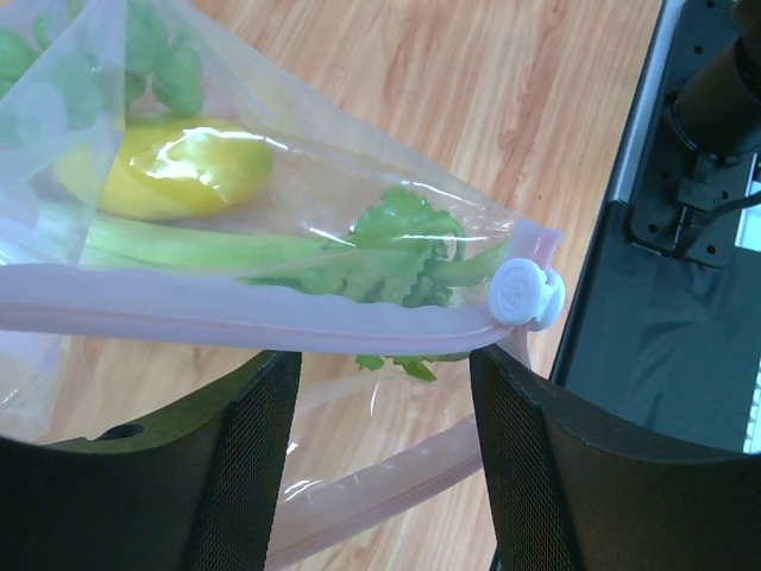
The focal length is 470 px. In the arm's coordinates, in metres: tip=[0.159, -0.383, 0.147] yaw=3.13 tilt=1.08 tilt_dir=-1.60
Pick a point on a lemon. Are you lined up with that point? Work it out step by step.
Lemon: at (178, 169)
Going straight down, the gripper lands at: (384, 352)
Offset right in the image ≈ -0.109 m
Offset up in the image ≈ 0.104 m
Image right, in the arm's axes = (cos(yaw), sin(yaw)) = (cos(3.13), sin(3.13)) = (-1.000, 0.012)
Image up, in the arm's axes = (-sin(yaw), cos(yaw)) = (-0.012, -1.000)
Move = offset right × image right + offset up × image up = -0.109 × (-1.000, 0.012) + 0.104 × (-0.012, -1.000) = (0.108, -0.105) m
Target = tip + move = (0.159, -0.383) + (0.108, -0.105) = (0.267, -0.488) m
Length of the move = √(0.108² + (-0.105)²) = 0.151 m
Lined up (within 0.02 m)? 0.151 ≥ 0.02, so no
